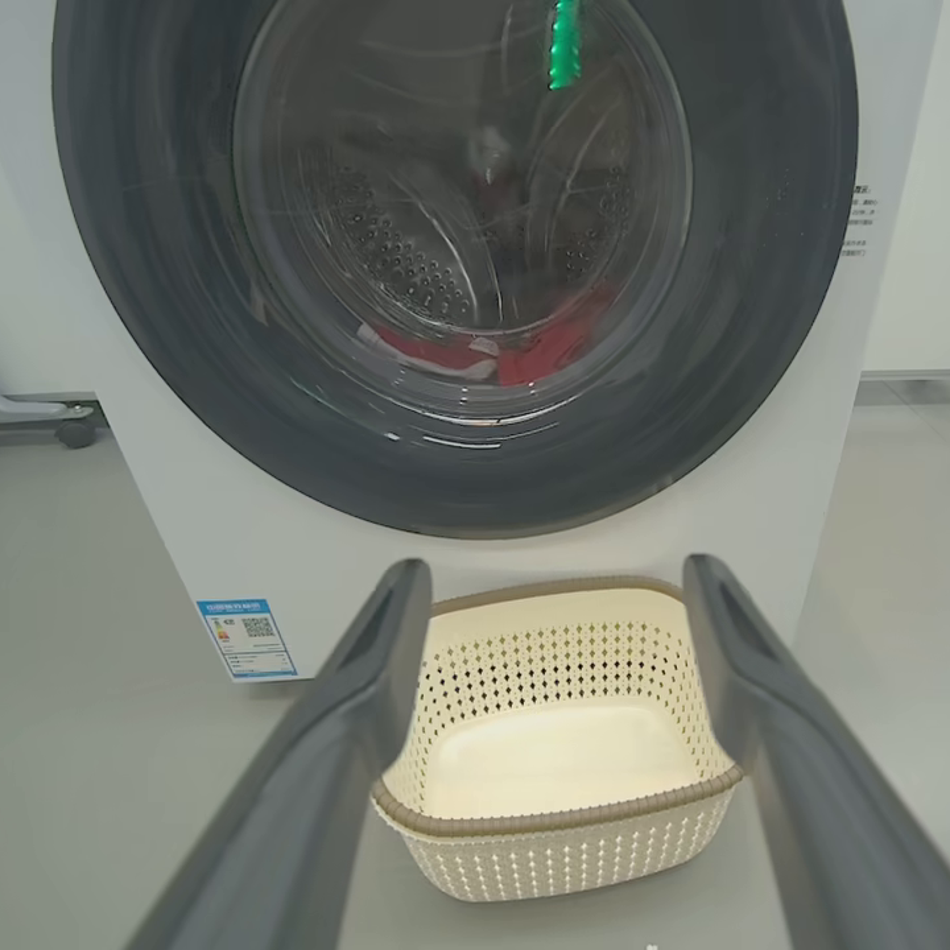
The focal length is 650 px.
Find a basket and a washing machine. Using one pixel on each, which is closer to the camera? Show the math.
Basket: pixel (553, 793), depth ≈ 52.4 cm
Washing machine: pixel (459, 239), depth ≈ 46.4 cm
Depths: 46.4 < 52.4
Closer: washing machine
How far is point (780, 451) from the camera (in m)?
0.499
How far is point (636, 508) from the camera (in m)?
0.520
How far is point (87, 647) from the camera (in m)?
0.662
